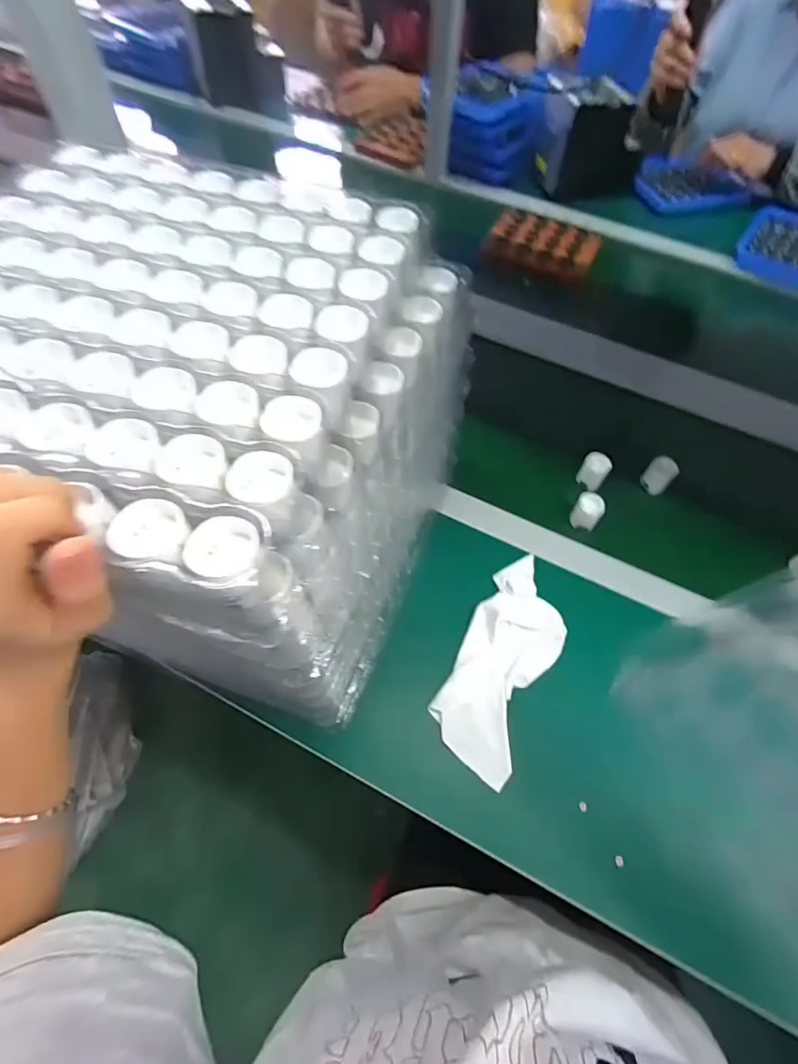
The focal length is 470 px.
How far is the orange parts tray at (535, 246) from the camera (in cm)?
86.6
